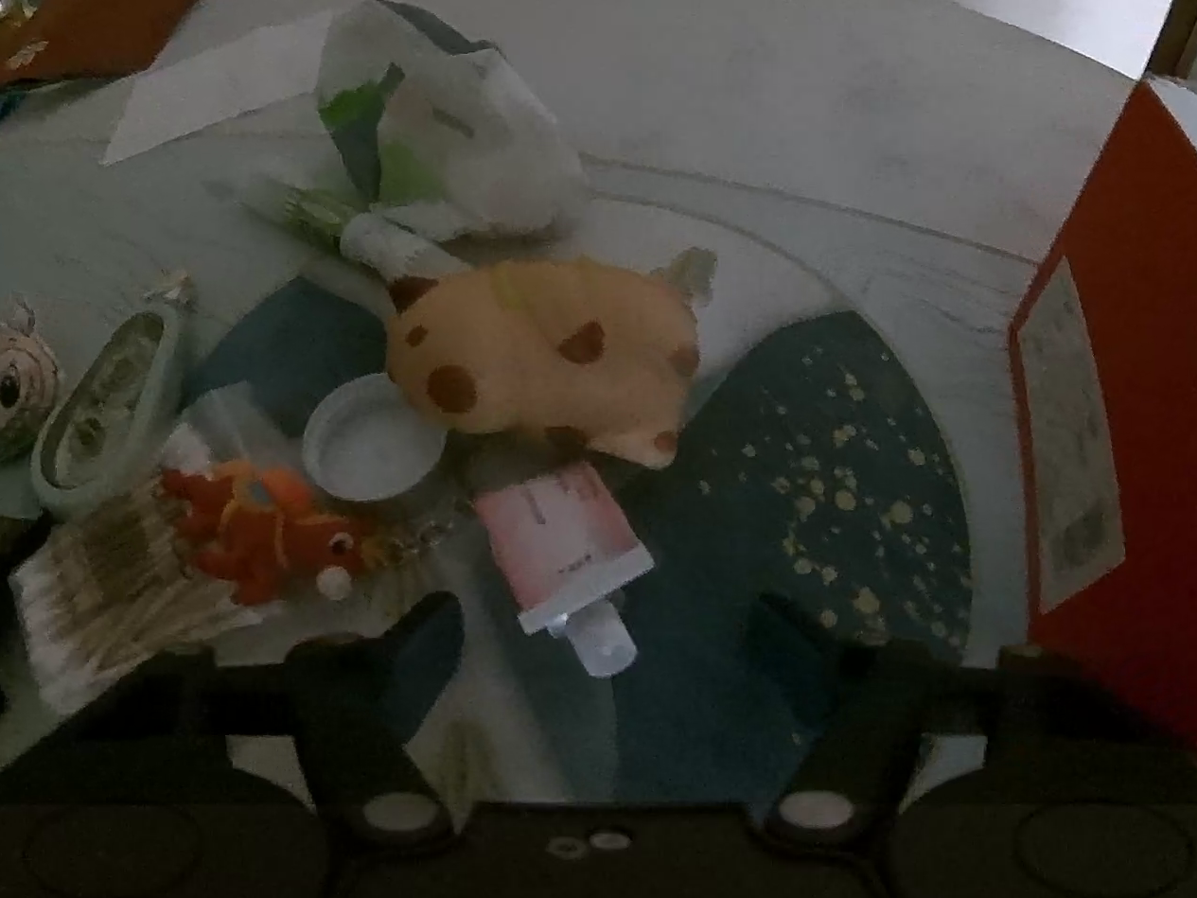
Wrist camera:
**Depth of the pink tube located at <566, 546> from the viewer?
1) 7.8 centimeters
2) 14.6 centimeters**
2)

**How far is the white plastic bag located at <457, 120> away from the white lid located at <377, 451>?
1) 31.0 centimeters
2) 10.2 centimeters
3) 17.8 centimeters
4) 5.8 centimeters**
2)

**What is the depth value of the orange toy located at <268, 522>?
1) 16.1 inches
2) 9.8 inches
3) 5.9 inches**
3)

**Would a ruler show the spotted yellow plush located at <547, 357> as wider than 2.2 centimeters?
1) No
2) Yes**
2)

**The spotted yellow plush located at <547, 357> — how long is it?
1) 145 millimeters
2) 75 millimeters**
2)

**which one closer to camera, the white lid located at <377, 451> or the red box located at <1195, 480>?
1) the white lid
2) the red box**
2)

